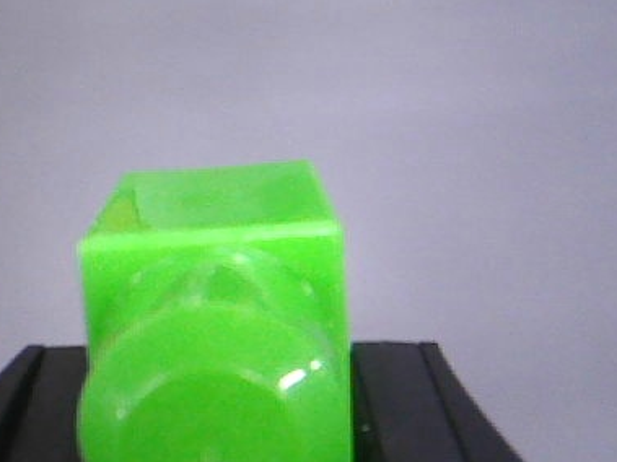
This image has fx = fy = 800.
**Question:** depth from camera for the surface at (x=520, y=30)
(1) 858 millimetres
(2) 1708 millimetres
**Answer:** 2

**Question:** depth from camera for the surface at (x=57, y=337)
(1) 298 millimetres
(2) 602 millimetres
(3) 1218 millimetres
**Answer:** 3

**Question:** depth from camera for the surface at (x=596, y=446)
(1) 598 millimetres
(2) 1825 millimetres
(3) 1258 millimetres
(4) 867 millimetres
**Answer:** 3

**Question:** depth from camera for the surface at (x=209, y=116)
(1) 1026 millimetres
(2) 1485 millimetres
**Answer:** 2

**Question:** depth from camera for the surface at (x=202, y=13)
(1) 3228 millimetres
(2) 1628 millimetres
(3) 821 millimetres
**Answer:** 2

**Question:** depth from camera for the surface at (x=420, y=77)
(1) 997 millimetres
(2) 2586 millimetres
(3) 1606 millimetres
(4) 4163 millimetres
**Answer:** 3

